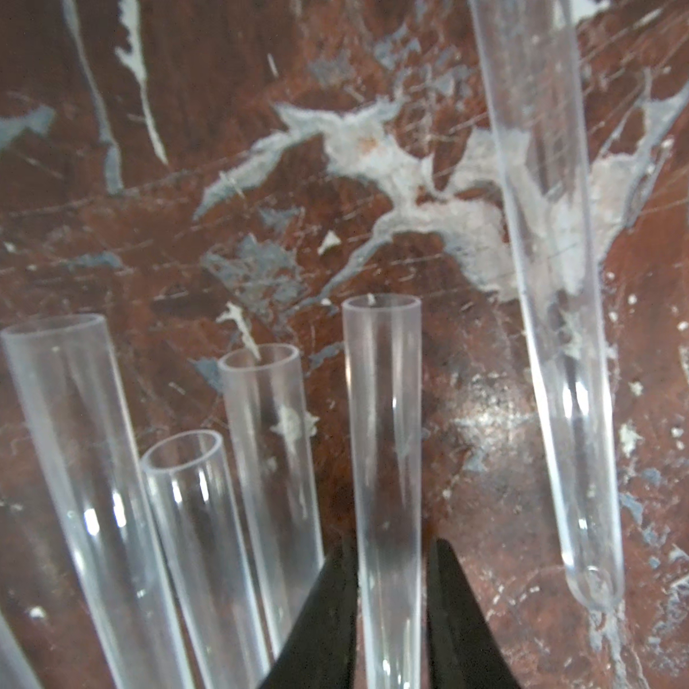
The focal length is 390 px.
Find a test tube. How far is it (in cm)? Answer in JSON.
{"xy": [260, 376], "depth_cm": 8.2}
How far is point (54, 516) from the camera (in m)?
0.090
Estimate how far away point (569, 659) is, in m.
0.116
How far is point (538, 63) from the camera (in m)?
0.071
